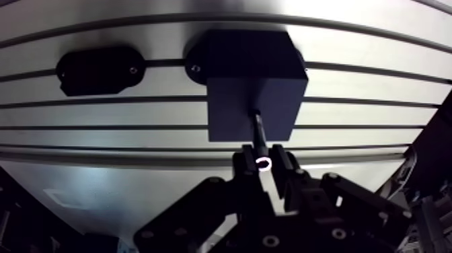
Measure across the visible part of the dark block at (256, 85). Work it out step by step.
True span ≈ 7.3 cm
Opposite edges: (206, 85), (306, 85)
Span in pixels = 306 - 206 = 100 px
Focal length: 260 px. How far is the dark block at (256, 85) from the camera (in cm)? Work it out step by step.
Distance = focal length × true span / span in pixels = 260 × 7.3 / 100 = 19.0 cm
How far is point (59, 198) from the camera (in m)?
0.497
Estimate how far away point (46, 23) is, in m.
0.201
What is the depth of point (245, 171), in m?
0.139
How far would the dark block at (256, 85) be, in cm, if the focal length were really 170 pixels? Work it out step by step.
Distance = focal length × true span / span in pixels = 170 × 7.3 / 100 = 12.4 cm
